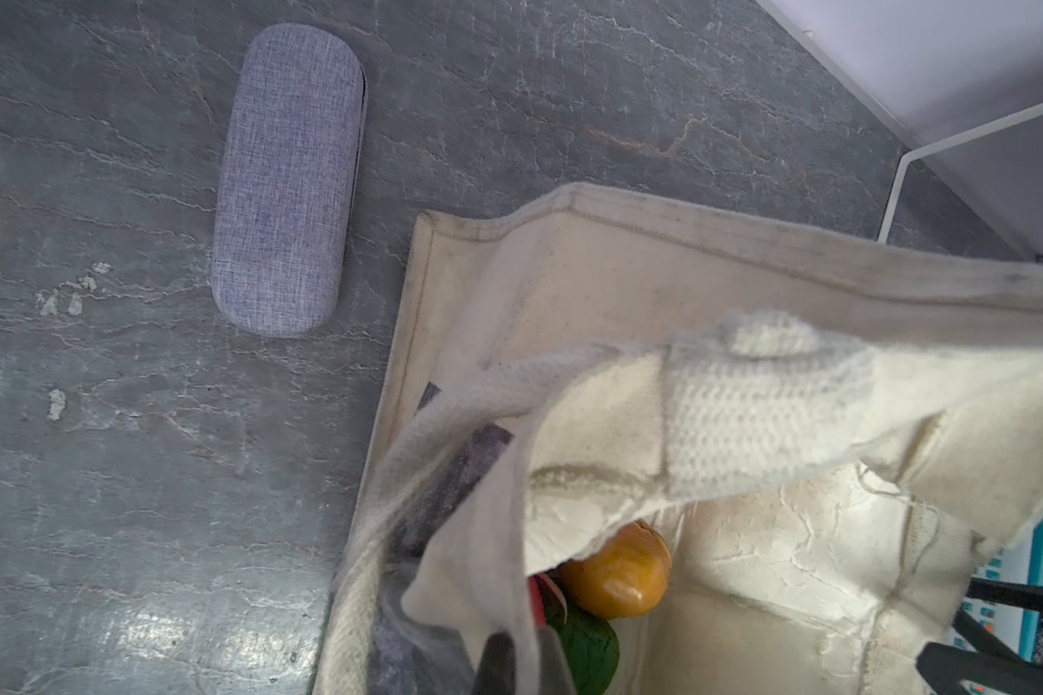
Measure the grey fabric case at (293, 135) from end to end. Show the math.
True span ≈ 15.9 cm
Edge pixels: (263, 335), (310, 27)
Apparent span = √((310 - 263)² + (335 - 27)²) = 312 px
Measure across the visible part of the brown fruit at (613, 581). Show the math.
True span ≈ 5.9 cm
Edge pixels: (578, 604), (668, 548)
Apparent span = √((668 - 578)² + (604 - 548)²) = 106 px
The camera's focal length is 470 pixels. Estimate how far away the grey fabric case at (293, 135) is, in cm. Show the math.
Distance from the camera = focal length × true span / apparent span = 470 × 15.9 / 312 = 24.0 cm
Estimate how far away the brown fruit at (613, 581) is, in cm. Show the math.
Distance from the camera = focal length × true span / apparent span = 470 × 5.9 / 106 = 26.2 cm
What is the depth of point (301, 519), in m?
0.282
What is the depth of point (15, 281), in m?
0.231
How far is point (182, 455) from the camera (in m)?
0.259
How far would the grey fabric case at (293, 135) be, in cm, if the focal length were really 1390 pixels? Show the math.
Distance from the camera = focal length × true span / apparent span = 1390 × 15.9 / 312 = 70.8 cm
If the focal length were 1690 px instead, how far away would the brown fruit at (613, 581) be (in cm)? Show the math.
Distance from the camera = focal length × true span / apparent span = 1690 × 5.9 / 106 = 94.1 cm
